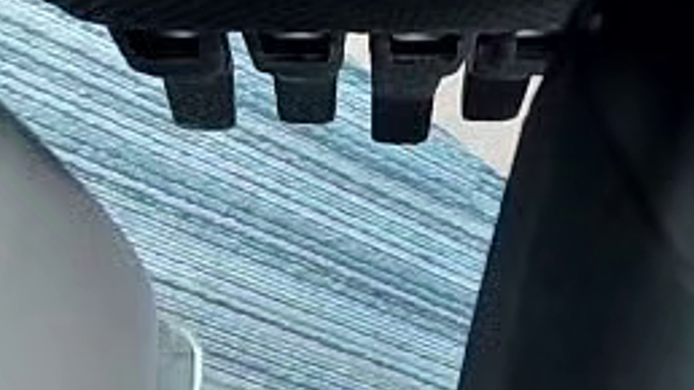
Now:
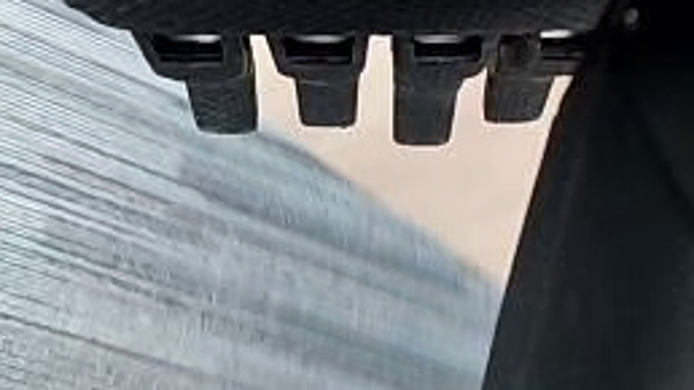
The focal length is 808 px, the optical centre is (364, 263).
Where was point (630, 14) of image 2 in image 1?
on the gripper
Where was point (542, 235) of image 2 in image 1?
on the gripper
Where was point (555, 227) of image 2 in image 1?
on the gripper
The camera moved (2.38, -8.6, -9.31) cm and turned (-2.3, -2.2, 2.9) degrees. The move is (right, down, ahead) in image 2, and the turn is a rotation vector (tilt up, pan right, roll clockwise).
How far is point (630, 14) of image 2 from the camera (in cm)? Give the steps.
In image 1: it moves with the camera, so can't triangulate
Depth ≈ 5.3 cm
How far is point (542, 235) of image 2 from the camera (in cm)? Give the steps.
In image 1: it moves with the camera, so can't triangulate
Depth ≈ 6.4 cm
